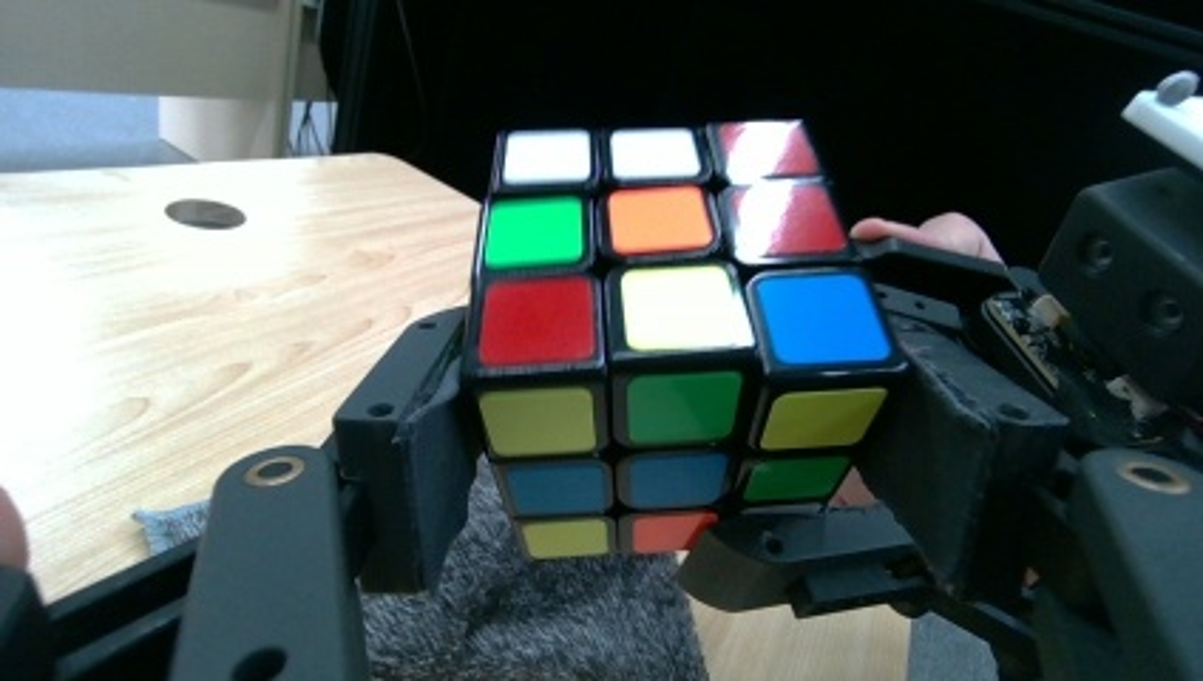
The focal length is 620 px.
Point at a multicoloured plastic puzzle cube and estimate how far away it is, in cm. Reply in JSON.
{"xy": [682, 358], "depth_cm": 8.0}
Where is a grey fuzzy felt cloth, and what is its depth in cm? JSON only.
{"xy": [583, 617], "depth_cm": 23.1}
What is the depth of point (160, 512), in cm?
23.0
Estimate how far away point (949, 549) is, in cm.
7.4
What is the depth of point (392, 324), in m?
0.395
